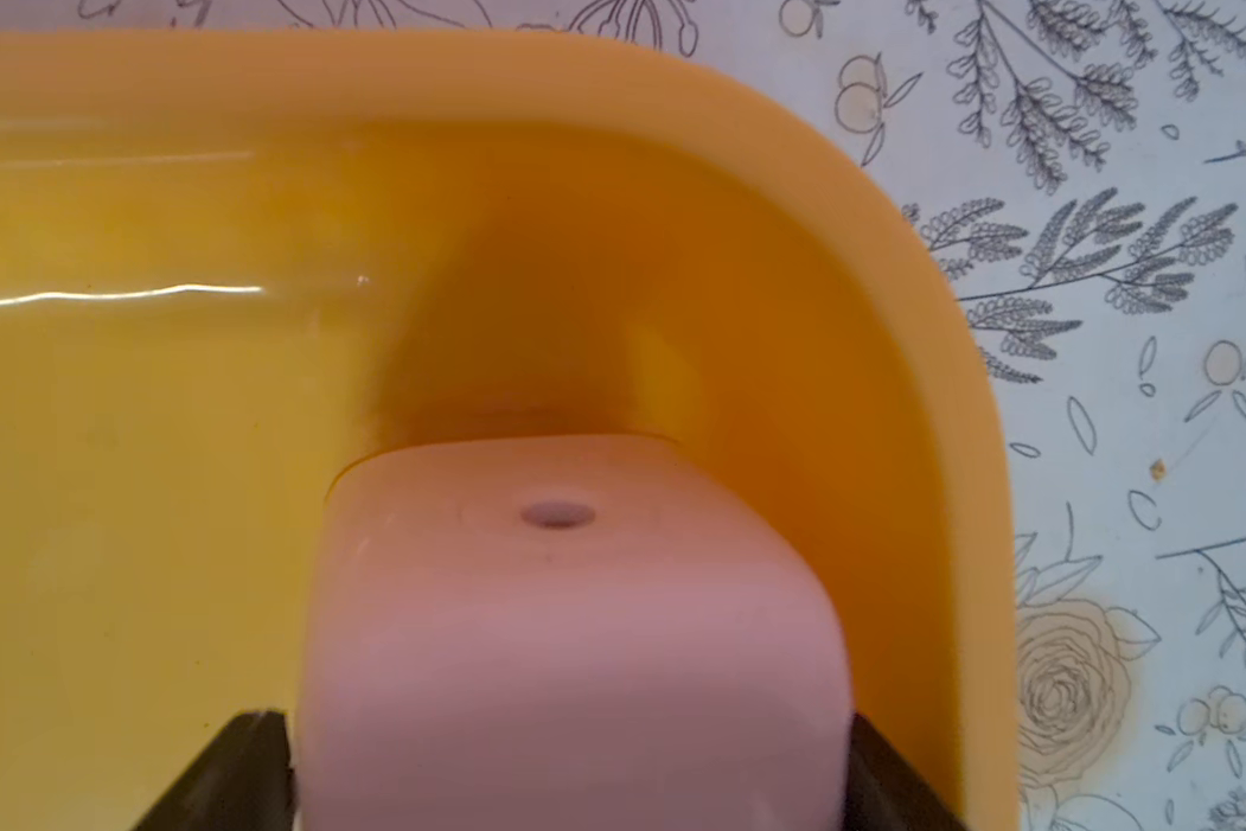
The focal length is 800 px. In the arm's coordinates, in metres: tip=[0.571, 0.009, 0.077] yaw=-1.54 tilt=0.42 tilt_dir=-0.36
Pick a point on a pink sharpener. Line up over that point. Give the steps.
Pink sharpener: pixel (570, 603)
Spot straight below the gripper: (541, 770)
Offset right in the picture ≈ -0.001 m
Offset up in the picture ≈ 0.027 m
Picture right, in the arm's axes = (cos(yaw), sin(yaw)) = (cos(-1.54), sin(-1.54)) = (0.031, -1.000)
Picture up, in the arm's axes = (-sin(yaw), cos(yaw)) = (1.000, 0.031)
Move = offset right * picture right + offset up * picture up = -0.001 * (0.031, -1.000) + 0.027 * (1.000, 0.031) = (0.027, 0.002) m
Target = tip + move = (0.571, 0.009) + (0.027, 0.002) = (0.598, 0.011) m
Distance to move = sqrt(0.027^2 + 0.002^2) = 0.027 m
Already lined up (within 0.02 m)? 0.027 >= 0.02, so no
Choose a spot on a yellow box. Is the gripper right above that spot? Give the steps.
Yellow box: pixel (149, 70)
Spot straight below the gripper: (541, 770)
Offset right in the picture ≈ -0.038 m
Offset up in the picture ≈ 0.071 m
Picture right, in the arm's axes = (cos(yaw), sin(yaw)) = (cos(-1.54), sin(-1.54)) = (0.031, -1.000)
Picture up, in the arm's axes = (-sin(yaw), cos(yaw)) = (1.000, 0.031)
Move = offset right * picture right + offset up * picture up = -0.038 * (0.031, -1.000) + 0.071 * (1.000, 0.031) = (0.070, 0.040) m
Target = tip + move = (0.571, 0.009) + (0.070, 0.040) = (0.641, 0.049) m
Distance to move = sqrt(0.070^2 + 0.040^2) = 0.081 m
Lined up (within 0.02 m)? 0.081 >= 0.02, so no
